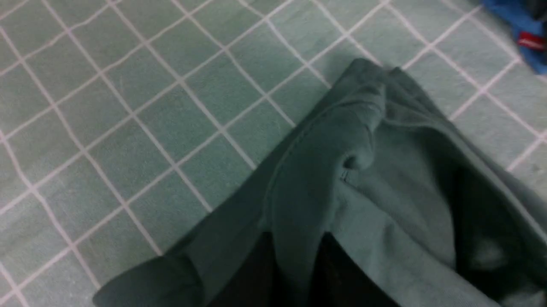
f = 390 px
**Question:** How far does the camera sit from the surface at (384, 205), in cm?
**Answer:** around 24.1 cm

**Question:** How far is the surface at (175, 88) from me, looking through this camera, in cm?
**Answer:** around 29.6 cm

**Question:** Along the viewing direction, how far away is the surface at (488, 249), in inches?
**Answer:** around 9.2 in

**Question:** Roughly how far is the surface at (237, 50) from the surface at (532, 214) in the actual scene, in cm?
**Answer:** around 23.3 cm

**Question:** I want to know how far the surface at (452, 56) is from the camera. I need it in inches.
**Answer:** around 11.5 in

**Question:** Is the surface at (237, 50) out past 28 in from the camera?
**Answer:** no

